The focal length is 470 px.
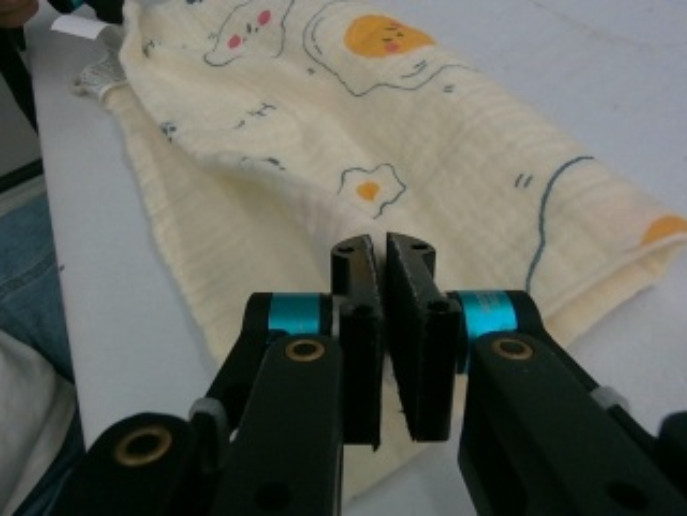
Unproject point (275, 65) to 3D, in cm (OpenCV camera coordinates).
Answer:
(-3.4, -9.6, 23.2)

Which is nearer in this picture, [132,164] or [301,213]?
[301,213]

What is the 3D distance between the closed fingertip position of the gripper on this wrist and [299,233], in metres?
0.07

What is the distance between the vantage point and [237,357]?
7.7cm

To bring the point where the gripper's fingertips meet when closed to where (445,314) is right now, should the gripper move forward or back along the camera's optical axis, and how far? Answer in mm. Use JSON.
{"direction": "back", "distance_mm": 35}

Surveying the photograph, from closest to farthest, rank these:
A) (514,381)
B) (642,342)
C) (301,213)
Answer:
(514,381), (642,342), (301,213)

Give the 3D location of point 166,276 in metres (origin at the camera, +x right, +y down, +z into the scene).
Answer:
(-0.072, 0.007, 0.186)

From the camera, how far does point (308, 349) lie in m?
0.07

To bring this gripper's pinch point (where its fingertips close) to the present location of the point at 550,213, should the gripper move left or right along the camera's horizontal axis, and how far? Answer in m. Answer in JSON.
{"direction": "right", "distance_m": 0.056}

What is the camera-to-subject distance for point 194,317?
17.2 cm

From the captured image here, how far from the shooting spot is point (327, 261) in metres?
0.17

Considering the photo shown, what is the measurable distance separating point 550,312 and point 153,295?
142 mm

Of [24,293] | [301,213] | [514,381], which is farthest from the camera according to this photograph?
[24,293]

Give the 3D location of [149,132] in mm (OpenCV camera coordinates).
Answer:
(-103, -67, 244)

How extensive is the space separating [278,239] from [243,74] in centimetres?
10.9

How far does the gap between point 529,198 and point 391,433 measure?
0.08 metres

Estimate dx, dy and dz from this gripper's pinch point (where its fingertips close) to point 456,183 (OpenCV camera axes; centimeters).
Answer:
(3.5, -3.3, 5.6)

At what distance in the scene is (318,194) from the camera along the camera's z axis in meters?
0.17

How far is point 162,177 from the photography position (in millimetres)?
221

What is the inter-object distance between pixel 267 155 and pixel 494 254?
0.352ft

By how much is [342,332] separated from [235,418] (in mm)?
21

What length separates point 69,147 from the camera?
25.8 centimetres

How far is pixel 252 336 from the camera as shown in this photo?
0.08 metres

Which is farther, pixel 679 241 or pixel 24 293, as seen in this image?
pixel 24 293

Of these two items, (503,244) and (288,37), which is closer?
(503,244)

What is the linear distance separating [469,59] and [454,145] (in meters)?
0.07

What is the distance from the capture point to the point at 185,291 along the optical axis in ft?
0.59
